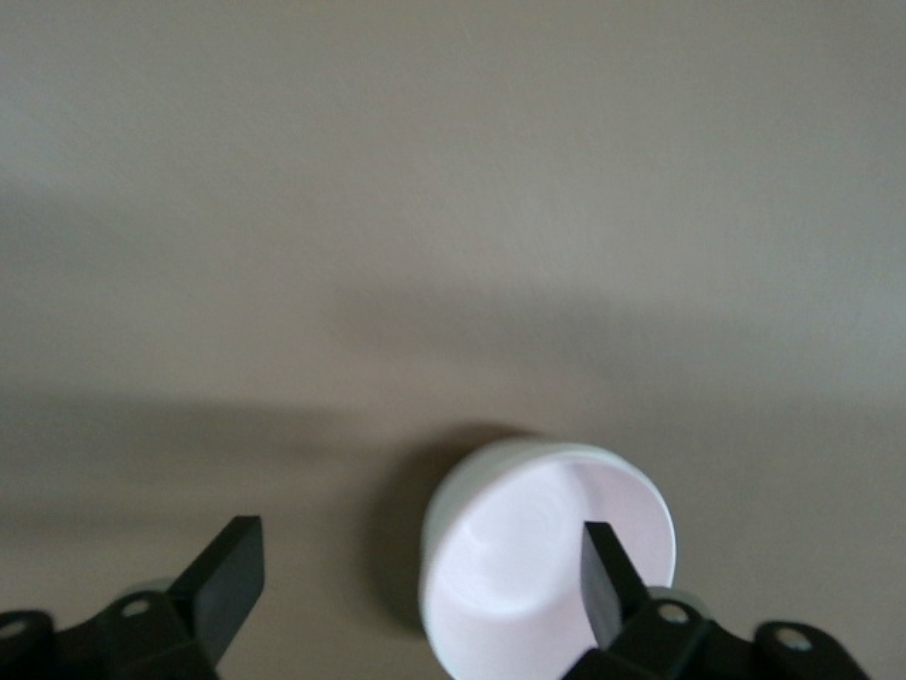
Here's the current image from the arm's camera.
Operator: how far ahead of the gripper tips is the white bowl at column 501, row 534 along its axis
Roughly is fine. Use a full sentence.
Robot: Moving straight along its axis, the tool tip reaches the level of the white bowl at column 501, row 534 after 97 mm.
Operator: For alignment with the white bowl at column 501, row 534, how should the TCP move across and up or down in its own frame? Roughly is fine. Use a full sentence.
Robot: To line the gripper up with the white bowl at column 501, row 534 in its own frame, it should move 32 mm to the right and 37 mm down.
